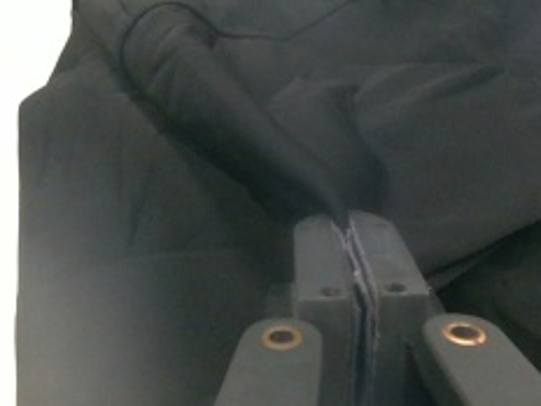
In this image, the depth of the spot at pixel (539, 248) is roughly 15.0 cm.
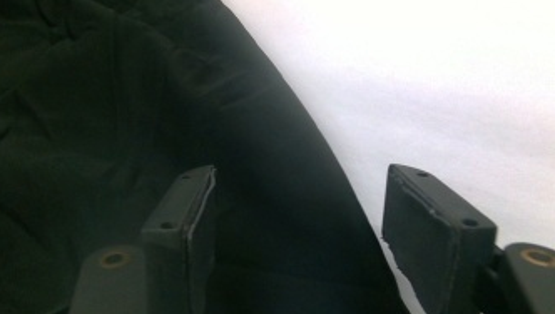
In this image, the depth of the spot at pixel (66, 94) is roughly 18.3 cm.
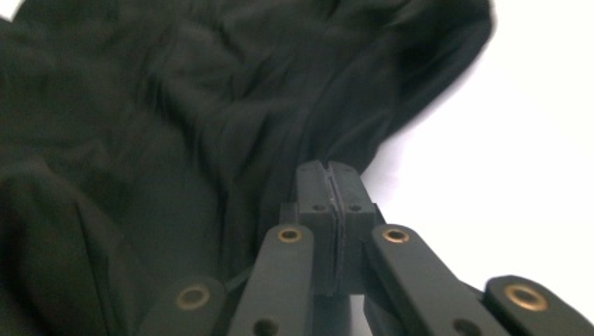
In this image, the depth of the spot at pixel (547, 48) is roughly 18.0 cm.
